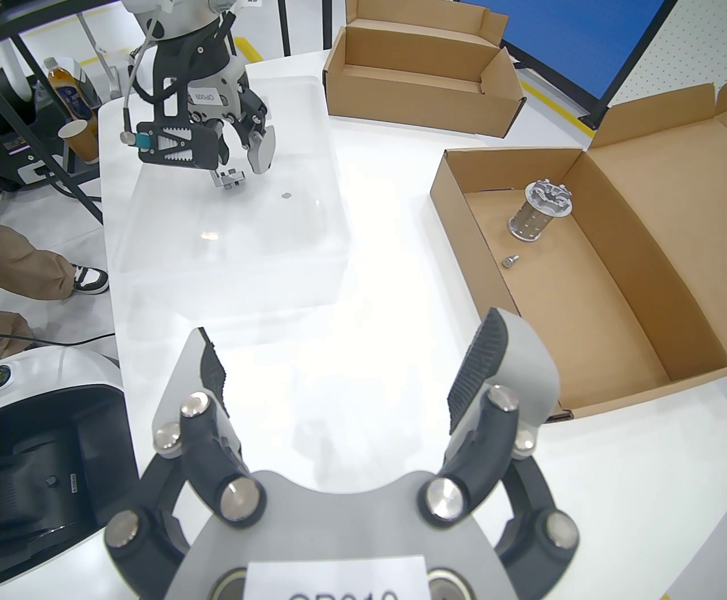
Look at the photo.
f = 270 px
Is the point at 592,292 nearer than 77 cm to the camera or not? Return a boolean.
True
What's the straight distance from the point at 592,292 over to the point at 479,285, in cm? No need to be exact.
16
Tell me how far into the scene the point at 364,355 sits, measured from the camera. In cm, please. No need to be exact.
28
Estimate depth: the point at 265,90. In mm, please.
337
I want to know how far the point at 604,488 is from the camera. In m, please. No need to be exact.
0.23
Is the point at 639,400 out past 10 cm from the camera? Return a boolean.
True
